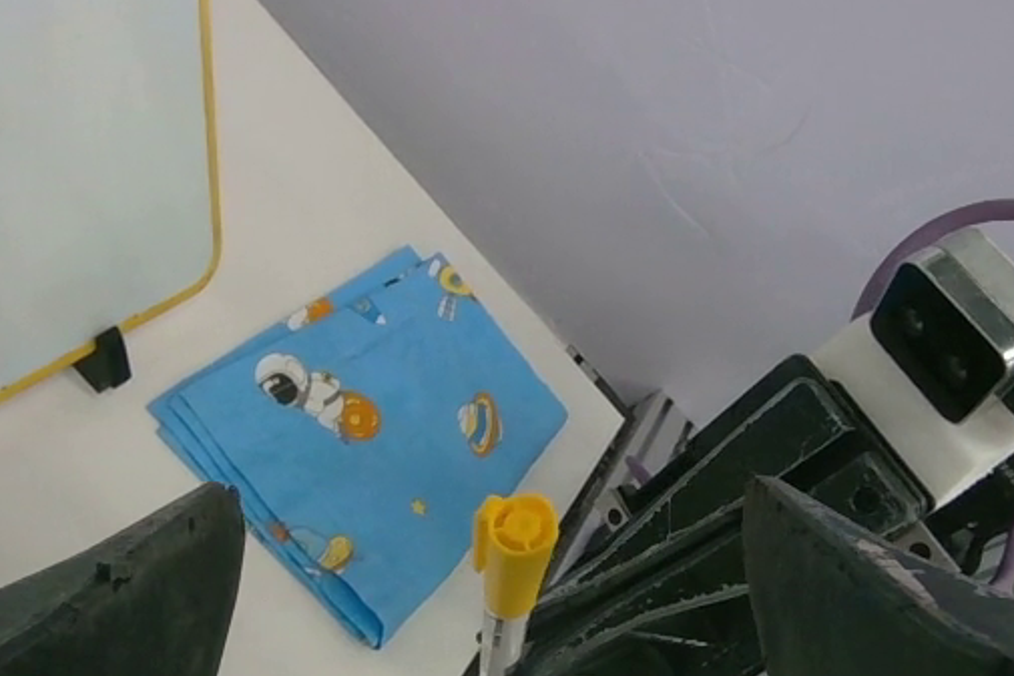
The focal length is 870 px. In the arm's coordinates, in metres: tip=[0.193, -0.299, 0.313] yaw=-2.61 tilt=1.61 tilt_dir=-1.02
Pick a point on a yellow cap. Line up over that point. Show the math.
Yellow cap: pixel (513, 520)
Going straight down, the gripper lands at: (481, 502)
Gap right in the image ≈ 0.007 m
Gap up in the image ≈ -0.003 m
Image right, in the arm's axes = (cos(yaw), sin(yaw)) = (cos(-2.61), sin(-2.61)) = (-0.862, -0.507)
Image up, in the arm's axes = (-sin(yaw), cos(yaw)) = (0.507, -0.862)
Move = gap right · image right + gap up · image up = 0.007 · (-0.862, -0.507) + (-0.003) · (0.507, -0.862) = (-0.008, -0.001) m
Goal = tip + move = (0.193, -0.299) + (-0.008, -0.001) = (0.185, -0.300) m
Distance to move = √((-0.008)² + (-0.001)²) = 0.008 m
Already lined up (within 0.02 m)? 0.008 < 0.02, so yes
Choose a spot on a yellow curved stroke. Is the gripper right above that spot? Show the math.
Yellow curved stroke: pixel (63, 364)
Going straight down, the gripper lands at: (481, 502)
Gap right in the image ≈ -0.056 m
Gap up in the image ≈ 0.201 m
Image right, in the arm's axes = (cos(yaw), sin(yaw)) = (cos(-2.61), sin(-2.61)) = (-0.862, -0.507)
Image up, in the arm's axes = (-sin(yaw), cos(yaw)) = (0.507, -0.862)
Move = gap right · image right + gap up · image up = -0.056 · (-0.862, -0.507) + 0.201 · (0.507, -0.862) = (0.150, -0.145) m
Goal = tip + move = (0.193, -0.299) + (0.150, -0.145) = (0.343, -0.444) m
Distance to move = √(0.150² + (-0.145)²) = 0.209 m
Lined up (within 0.02 m)? 0.209 ≥ 0.02, so no
